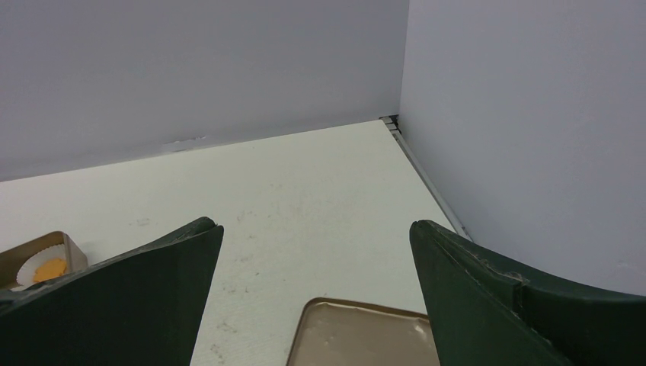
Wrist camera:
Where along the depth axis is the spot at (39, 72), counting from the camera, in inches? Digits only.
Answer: 24.2
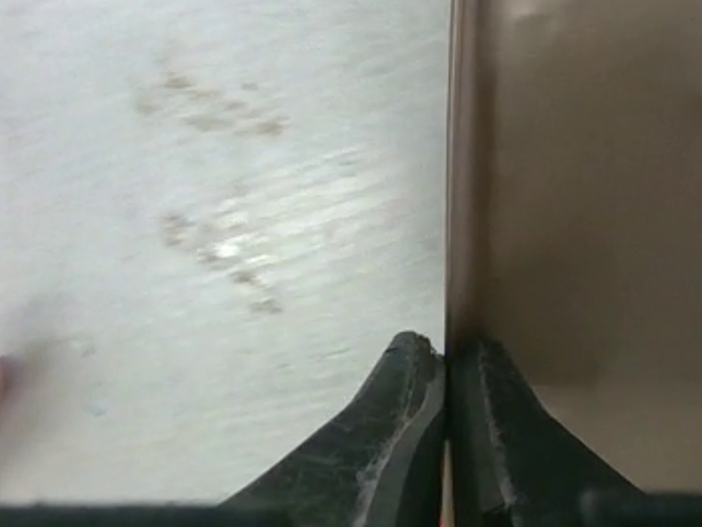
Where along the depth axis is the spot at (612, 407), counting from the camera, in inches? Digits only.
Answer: 6.5
